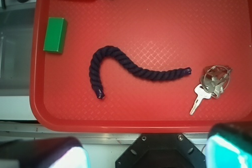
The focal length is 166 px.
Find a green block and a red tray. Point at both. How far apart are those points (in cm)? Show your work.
Green block: pixel (55, 35), depth ≈ 26.8 cm
Red tray: pixel (147, 119), depth ≈ 27.8 cm
Offset across the image ≈ 20.8 cm
Depth offset = 27.8 - 26.8 = 1.0 cm
Distance = √(offset across the image² + depth offset²) = √(20.8² + 1.0²) = 20.8 cm
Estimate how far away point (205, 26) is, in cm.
29.1
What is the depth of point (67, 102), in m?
0.276
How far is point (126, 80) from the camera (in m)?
0.281
